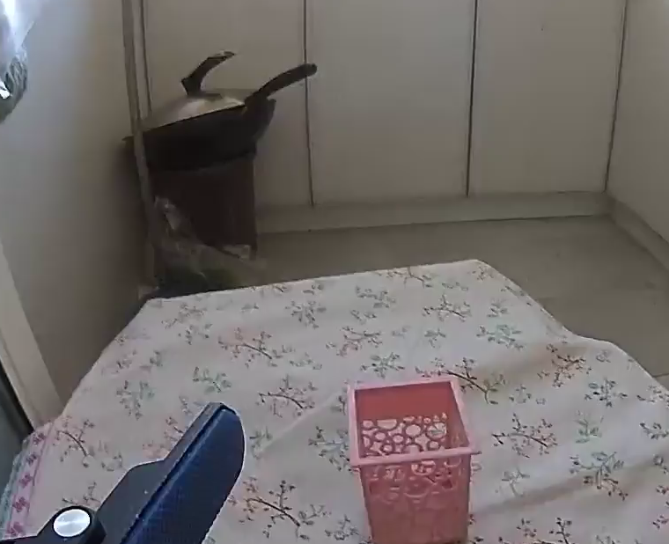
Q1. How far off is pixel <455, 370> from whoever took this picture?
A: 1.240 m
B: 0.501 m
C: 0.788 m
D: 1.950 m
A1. B: 0.501 m

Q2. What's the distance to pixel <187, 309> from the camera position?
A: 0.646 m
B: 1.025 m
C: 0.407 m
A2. A: 0.646 m

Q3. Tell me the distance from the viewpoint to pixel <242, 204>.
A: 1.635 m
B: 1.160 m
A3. B: 1.160 m

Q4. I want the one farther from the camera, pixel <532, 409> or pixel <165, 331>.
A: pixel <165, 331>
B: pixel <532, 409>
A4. A: pixel <165, 331>

